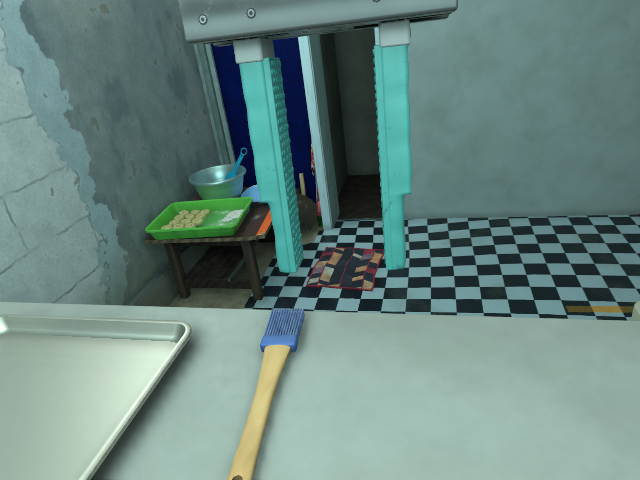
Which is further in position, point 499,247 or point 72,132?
point 499,247

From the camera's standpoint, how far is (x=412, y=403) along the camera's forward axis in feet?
1.221

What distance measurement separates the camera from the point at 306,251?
2564mm

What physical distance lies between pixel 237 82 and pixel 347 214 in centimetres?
103.1

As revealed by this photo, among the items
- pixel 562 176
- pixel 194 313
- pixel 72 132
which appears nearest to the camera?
pixel 194 313

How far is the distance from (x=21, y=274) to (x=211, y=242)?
2.558 feet

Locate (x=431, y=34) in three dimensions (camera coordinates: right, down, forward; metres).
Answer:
(0.552, -1.017, 2.282)

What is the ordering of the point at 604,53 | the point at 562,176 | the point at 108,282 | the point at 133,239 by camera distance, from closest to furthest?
the point at 108,282, the point at 133,239, the point at 604,53, the point at 562,176

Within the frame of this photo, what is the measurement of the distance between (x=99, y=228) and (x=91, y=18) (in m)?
0.818

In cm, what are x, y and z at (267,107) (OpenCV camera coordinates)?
(-2.7, -6.9, 24.1)

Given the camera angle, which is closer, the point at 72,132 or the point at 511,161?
the point at 72,132

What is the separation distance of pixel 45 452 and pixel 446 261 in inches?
82.60

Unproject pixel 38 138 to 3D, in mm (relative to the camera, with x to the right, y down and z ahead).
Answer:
(-947, -341, 1551)

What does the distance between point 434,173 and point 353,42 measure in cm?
118.3

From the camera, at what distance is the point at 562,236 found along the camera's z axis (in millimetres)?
2366

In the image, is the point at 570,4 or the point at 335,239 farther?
the point at 335,239

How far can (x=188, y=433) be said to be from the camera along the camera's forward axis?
1.224ft

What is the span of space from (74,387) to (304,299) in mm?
1721

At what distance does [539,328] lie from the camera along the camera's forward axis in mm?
433

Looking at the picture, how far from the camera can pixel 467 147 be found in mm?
2501

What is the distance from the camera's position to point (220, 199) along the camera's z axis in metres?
2.265

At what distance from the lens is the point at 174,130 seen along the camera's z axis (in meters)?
2.358

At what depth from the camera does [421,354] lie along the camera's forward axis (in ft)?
1.381
